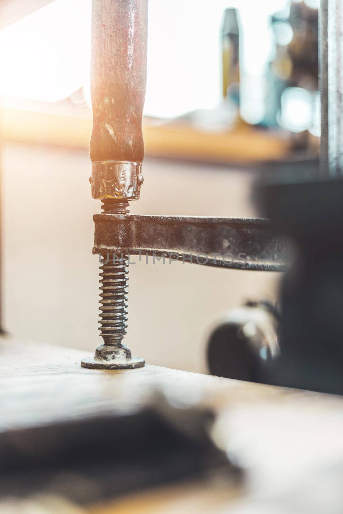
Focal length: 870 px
the screw thread length = 8.0 centimeters.
the blurred bottle at (231, 55) tip-to-tip length = 15.5 centimeters.
width of the screw thread = 1.5 centimeters.
physical length of the round metal foot = 3.2 centimeters.
camera range to the round metal foot = 43.3 centimeters.
